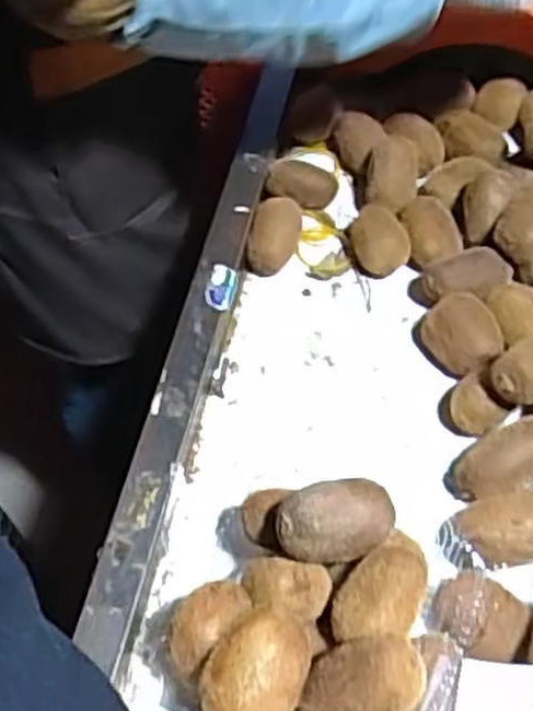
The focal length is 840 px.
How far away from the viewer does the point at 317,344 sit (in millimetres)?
613

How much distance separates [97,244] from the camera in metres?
0.69

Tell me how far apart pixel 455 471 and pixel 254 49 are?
0.29 metres

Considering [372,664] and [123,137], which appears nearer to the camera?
[372,664]

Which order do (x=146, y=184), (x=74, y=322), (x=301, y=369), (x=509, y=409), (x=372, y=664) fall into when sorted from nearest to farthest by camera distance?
1. (x=372, y=664)
2. (x=509, y=409)
3. (x=301, y=369)
4. (x=146, y=184)
5. (x=74, y=322)

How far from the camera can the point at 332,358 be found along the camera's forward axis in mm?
607

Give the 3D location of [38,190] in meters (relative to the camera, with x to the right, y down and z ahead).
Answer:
(-0.177, -0.128, 0.643)

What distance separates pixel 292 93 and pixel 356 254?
196 mm

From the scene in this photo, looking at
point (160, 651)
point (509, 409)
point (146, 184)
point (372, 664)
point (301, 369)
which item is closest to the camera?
point (372, 664)

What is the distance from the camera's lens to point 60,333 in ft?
2.59

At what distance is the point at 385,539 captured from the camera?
46.3 centimetres

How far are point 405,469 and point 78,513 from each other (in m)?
0.76

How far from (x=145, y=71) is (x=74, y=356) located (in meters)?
0.31

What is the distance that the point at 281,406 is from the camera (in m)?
0.59

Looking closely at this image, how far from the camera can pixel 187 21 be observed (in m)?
0.46

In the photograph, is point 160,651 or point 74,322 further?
point 74,322

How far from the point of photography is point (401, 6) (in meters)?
0.53

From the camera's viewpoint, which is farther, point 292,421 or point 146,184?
point 146,184

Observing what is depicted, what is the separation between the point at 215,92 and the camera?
43.39 inches

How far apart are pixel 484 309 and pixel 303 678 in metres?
0.28

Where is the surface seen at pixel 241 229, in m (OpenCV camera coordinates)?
(-0.019, -0.095, 0.625)

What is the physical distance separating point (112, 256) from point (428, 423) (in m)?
0.31

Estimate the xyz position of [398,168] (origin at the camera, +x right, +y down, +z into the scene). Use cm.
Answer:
(10.2, -14.4, 64.8)
